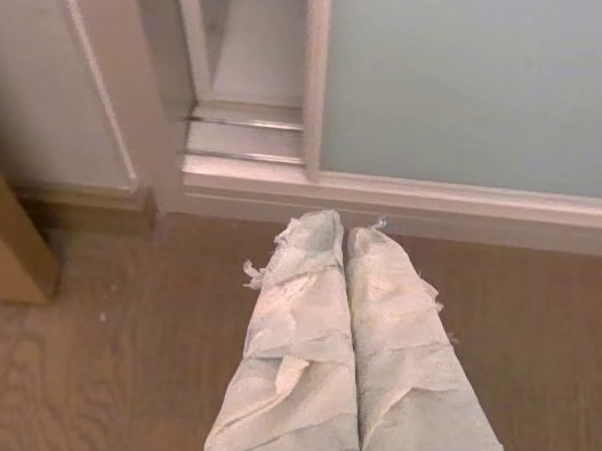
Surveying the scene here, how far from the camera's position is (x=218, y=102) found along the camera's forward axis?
2.620ft

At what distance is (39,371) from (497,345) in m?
0.458

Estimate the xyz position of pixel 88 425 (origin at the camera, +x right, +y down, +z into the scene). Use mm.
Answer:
(-209, 196, 711)

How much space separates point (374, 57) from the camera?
0.613 m

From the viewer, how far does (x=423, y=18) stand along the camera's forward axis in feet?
1.868

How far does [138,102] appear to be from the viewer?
658 millimetres

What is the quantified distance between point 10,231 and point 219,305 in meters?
0.226

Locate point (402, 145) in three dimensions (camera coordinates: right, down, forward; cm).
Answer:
(9.5, -7.5, 71.7)

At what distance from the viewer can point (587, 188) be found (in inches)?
29.16

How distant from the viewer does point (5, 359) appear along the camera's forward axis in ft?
2.446

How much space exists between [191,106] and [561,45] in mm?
365

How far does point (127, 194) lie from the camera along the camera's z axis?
789 mm

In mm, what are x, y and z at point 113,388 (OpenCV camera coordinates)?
(-188, 164, 731)

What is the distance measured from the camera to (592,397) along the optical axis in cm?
69.5

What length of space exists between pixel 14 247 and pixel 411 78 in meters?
0.380

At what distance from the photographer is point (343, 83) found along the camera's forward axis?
25.46 inches

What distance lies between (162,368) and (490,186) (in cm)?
37.7

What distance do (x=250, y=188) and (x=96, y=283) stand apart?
0.195 meters
